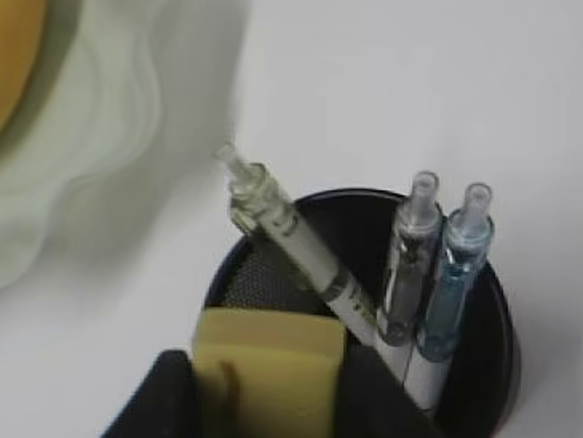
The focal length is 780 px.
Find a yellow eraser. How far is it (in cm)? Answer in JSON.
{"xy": [265, 366], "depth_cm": 10.4}
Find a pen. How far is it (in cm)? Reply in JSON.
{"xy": [259, 203], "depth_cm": 20.2}
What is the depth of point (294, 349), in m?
0.10
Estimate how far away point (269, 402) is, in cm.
10.6
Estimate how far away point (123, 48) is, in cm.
36.0
